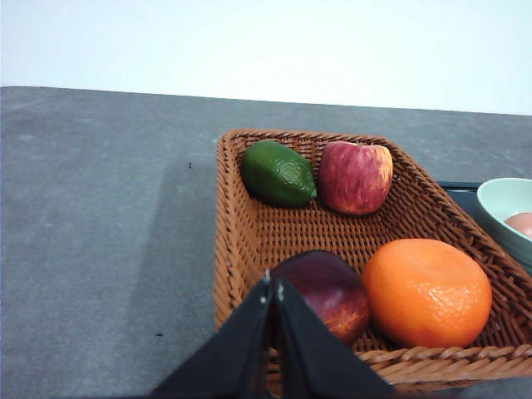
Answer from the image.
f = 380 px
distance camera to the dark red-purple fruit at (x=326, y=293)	205 millimeters
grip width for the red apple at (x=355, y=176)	68 millimeters
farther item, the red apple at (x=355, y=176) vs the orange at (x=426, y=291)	the red apple
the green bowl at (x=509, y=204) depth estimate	377 millimeters
